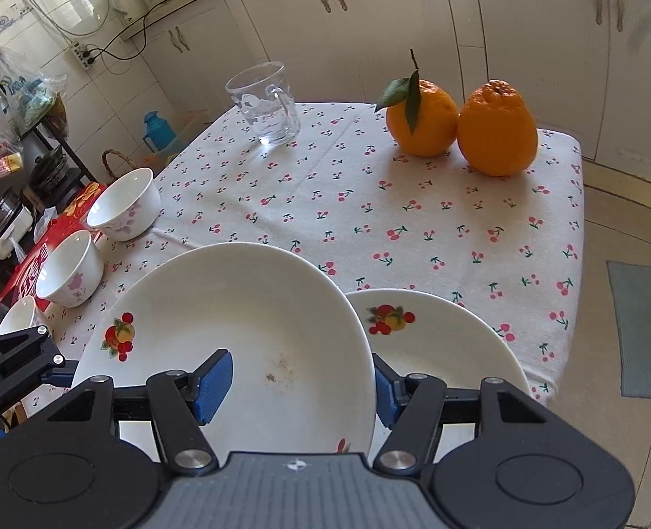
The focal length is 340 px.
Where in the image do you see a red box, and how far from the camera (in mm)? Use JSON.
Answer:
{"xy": [29, 276], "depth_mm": 536}

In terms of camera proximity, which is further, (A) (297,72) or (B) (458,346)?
(A) (297,72)

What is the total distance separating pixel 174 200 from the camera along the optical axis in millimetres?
437

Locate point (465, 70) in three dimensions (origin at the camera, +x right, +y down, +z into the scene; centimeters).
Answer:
(44.0, -59.3, 88.5)

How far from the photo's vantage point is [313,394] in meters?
0.142

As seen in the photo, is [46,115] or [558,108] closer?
[558,108]

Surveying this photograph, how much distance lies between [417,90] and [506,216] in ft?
0.451

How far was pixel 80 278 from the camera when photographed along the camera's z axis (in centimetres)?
33.5

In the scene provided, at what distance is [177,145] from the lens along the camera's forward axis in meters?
1.581

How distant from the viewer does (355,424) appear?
0.379ft

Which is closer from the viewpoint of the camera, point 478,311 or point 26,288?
point 478,311

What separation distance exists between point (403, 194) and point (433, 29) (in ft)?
2.773

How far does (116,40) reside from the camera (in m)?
1.302

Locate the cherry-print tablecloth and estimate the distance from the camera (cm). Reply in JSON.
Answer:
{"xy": [355, 215], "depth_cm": 32.4}

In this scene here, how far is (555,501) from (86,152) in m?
1.974

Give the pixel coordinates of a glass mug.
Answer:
(267, 104)

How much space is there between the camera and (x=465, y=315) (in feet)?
0.607

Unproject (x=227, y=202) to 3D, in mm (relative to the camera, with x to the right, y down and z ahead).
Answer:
(-114, -73, 393)

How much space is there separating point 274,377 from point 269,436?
28 mm

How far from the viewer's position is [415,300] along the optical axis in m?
0.208
